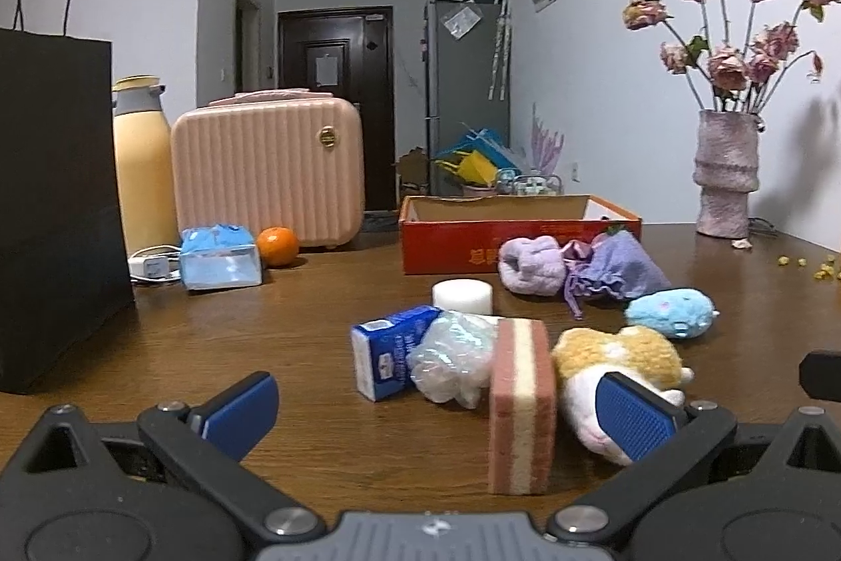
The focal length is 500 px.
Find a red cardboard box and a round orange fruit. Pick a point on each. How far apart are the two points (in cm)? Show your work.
Red cardboard box: pixel (446, 237), depth ≈ 63.5 cm
Round orange fruit: pixel (280, 246), depth ≈ 67.5 cm
Difference in the image plane ≈ 23.2 cm
Depth difference = 67.5 - 63.5 = 4.0 cm
Distance = √(difference in the image plane² + depth difference²) = √(23.2² + 4.0²) = 23.5 cm
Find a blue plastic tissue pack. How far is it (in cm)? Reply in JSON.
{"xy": [220, 258], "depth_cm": 58.2}
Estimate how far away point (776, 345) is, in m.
0.404
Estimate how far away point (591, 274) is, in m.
0.520
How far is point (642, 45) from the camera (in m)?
1.470
